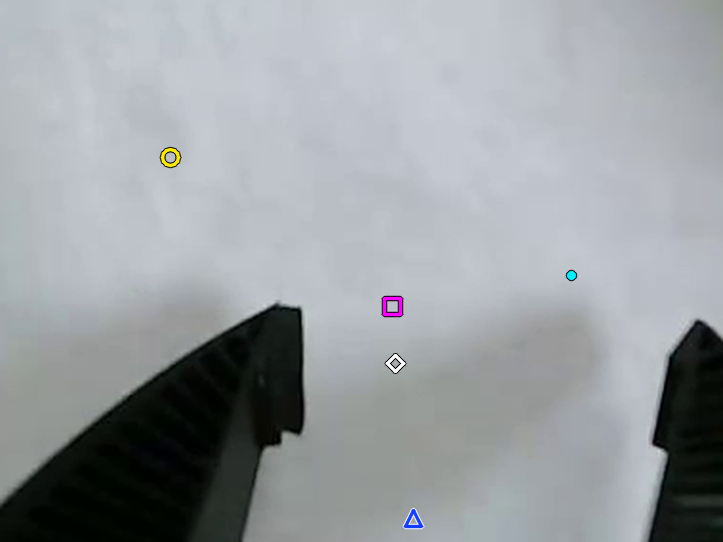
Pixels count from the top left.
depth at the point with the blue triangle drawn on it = 5.8 inches.
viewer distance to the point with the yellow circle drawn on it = 6.1 inches.
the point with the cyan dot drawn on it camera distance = 5.9 inches.
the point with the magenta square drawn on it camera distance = 5.9 inches.
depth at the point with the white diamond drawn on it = 5.9 inches.
